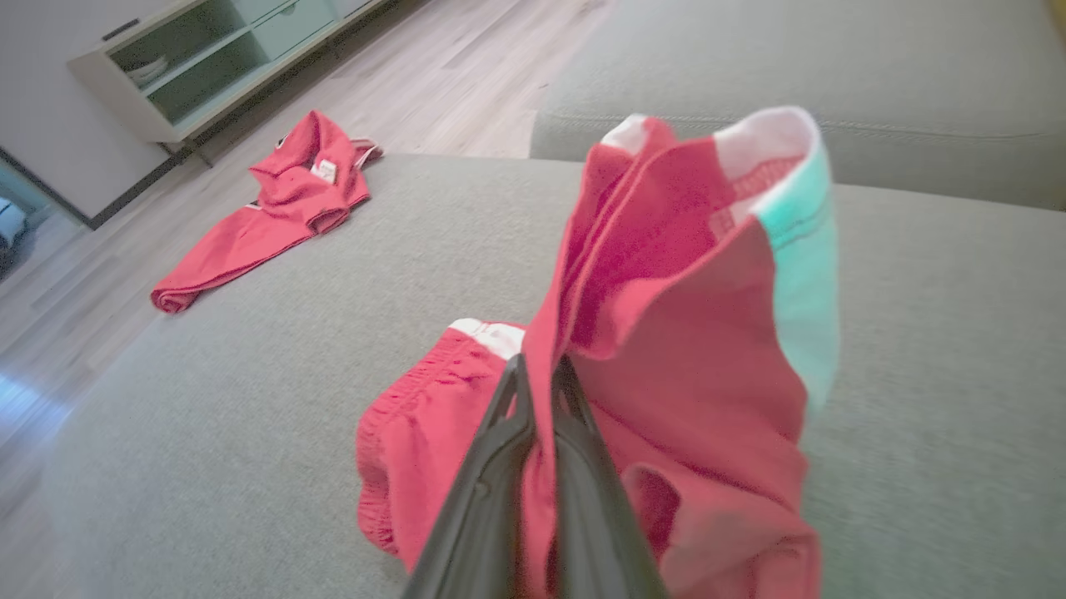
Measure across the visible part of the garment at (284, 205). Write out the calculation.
True size ≈ 26.2 cm
Opposite edges: (173, 312), (354, 139)
Size in the image = √((354 - 173)² + (312 - 139)²) = 250 px
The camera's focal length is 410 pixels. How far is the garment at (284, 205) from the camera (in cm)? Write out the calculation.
Distance = focal length × true size / size in the image = 410 × 26.2 / 250 = 43.0 cm
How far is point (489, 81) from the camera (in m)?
1.460
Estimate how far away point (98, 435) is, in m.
0.343
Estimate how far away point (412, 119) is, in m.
1.448
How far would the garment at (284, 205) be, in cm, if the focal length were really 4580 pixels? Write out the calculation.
Distance = focal length × true size / size in the image = 4580 × 26.2 / 250 = 480.0 cm
